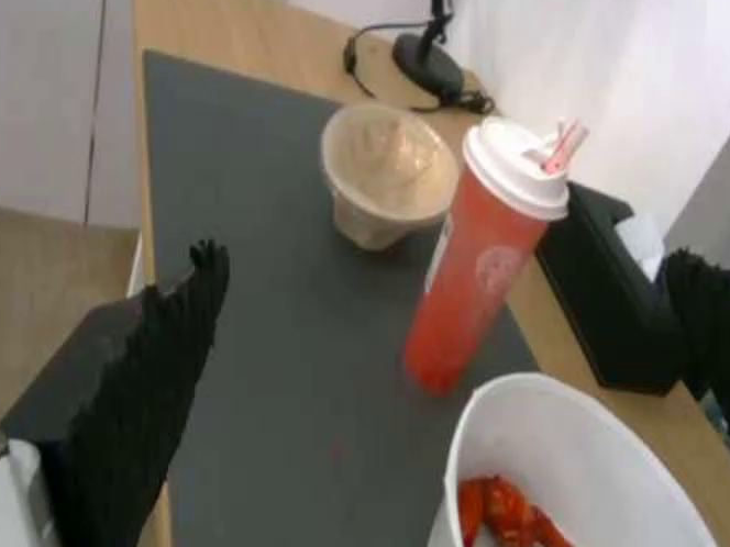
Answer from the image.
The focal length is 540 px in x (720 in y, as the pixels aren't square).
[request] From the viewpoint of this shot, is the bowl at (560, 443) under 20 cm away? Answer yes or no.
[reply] no
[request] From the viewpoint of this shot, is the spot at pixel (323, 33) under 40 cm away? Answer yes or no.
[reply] no
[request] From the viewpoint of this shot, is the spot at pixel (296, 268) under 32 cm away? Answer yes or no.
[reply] no
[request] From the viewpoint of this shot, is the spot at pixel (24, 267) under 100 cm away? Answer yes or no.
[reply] no
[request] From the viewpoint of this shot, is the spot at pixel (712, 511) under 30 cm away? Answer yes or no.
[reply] no
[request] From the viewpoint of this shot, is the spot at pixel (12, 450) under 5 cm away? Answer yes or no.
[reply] no
